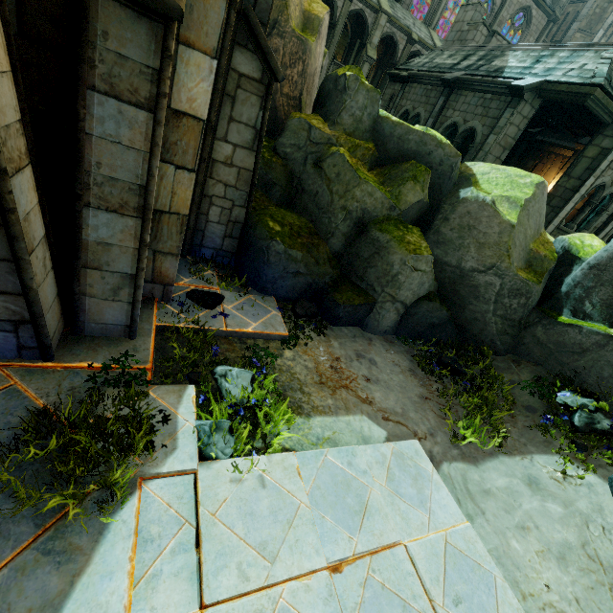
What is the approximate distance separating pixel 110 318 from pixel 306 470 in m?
3.09

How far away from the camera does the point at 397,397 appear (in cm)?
562

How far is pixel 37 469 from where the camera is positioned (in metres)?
2.66

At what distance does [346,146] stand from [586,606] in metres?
8.40

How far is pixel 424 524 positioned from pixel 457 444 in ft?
5.92

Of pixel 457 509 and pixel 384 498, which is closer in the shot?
pixel 384 498

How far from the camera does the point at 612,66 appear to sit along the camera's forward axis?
945 cm

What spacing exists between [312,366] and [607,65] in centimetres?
1304

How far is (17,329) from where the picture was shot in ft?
10.4

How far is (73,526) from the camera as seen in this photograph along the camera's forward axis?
246 cm

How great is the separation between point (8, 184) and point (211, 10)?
8.62ft

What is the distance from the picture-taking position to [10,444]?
2.62 m

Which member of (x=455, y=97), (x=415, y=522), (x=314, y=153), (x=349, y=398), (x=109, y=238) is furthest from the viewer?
(x=455, y=97)

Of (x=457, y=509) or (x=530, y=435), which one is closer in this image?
(x=457, y=509)

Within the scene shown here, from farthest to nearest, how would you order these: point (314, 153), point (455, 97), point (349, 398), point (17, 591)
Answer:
point (455, 97) → point (314, 153) → point (349, 398) → point (17, 591)

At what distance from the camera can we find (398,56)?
82.3 feet

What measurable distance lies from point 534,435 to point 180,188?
699cm

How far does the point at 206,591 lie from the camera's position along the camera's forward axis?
244cm

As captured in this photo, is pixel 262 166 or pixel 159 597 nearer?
pixel 159 597

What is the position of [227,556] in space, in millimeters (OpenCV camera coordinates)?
(-689, 2177, 2674)

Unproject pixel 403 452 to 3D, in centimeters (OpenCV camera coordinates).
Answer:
(143, 214, 450)

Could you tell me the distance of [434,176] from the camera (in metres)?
7.15

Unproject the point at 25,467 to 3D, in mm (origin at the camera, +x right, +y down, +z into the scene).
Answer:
(-2418, 1388, 2637)
